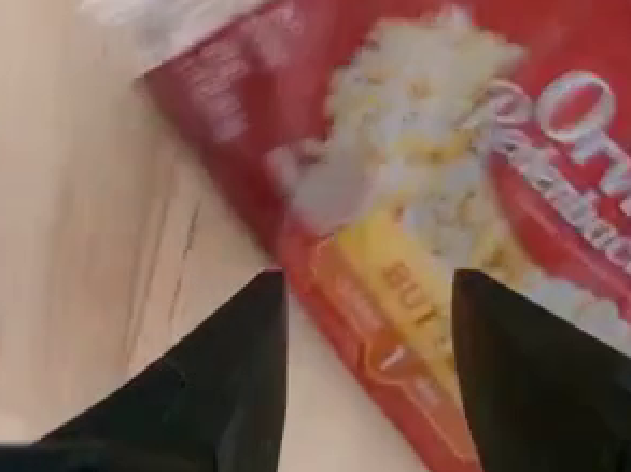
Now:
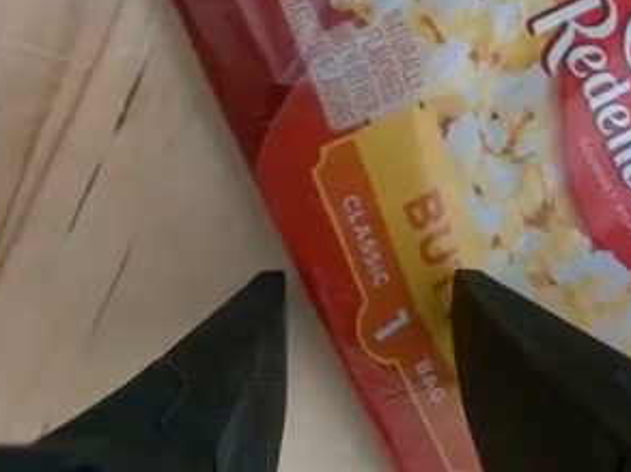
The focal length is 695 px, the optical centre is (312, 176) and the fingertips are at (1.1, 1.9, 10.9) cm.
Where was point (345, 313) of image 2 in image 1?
[356, 353]
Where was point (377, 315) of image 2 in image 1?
[380, 351]
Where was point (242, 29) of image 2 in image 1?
[248, 180]
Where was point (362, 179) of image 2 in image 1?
[347, 263]
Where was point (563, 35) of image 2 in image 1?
[484, 128]
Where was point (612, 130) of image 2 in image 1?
[545, 186]
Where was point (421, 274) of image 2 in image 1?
[405, 318]
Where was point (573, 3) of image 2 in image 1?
[489, 102]
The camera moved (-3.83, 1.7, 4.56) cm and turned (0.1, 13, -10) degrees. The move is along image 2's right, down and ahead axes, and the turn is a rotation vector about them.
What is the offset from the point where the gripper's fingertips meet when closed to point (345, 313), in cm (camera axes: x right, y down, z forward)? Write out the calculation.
Match in image 1: (356, 353)
Lens distortion: small
With the camera's turn undone = (356, 353) rotated by (-0.1, -13, 10) degrees = (166, 348)
Disparity in x = 166 − 345 = -179 px
Pixels from centre = 166 − 312 = -146 px
Depth = (focal length × move right − pixels from centre × move ahead) ÷ disparity = (695 × (-3.83) − (-146) × 4.56) ÷ (-179) = (-2661.85 − (-665.76)) ÷ (-179) = -1996.09 ÷ (-179) = 11.2 cm
Right of the camera = (x − centre x) × depth ÷ focal length = (345 − 312) × 11.2 ÷ 695 = 0.5 cm
Down from the camera = (y − centre y) × depth ÷ focal length = (313 − 176) × 11.2 ÷ 695 = 2.2 cm
Offset = (right, down, depth) − fingertips = (0.5, 2.2, 11.2) − (1.1, 1.9, 10.9) = (-0.6, 0.3, 0.3) cm
Would the fingertips close on that exact spot? yes
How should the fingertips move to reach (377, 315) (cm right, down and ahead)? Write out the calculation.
Match in image 1: (380, 351)
Lens distortion: small
With the camera's turn undone = (380, 351) rotated by (-0.1, -13, 10) degrees = (190, 349)
Disparity in x = 190 − 377 = -187 px
Pixels from centre = 190 − 312 = -122 px
Depth = (focal length × move right − pixels from centre × move ahead) ÷ disparity = (695 × (-3.83) − (-122) × 4.56) ÷ (-187) = (-2661.85 − (-556.32)) ÷ (-187) = -2105.53 ÷ (-187) = 11.3 cm
Right of the camera = (x − centre x) × depth ÷ focal length = (377 − 312) × 11.3 ÷ 695 = 1.1 cm
Down from the camera = (y − centre y) × depth ÷ focal length = (315 − 176) × 11.3 ÷ 695 = 2.3 cm
Offset = (right, down, depth) − fingertips = (1.1, 2.3, 11.3) − (1.1, 1.9, 10.9) = (0.0, 0.4, 0.4) cm
Would the fingertips close on that exact spot? yes
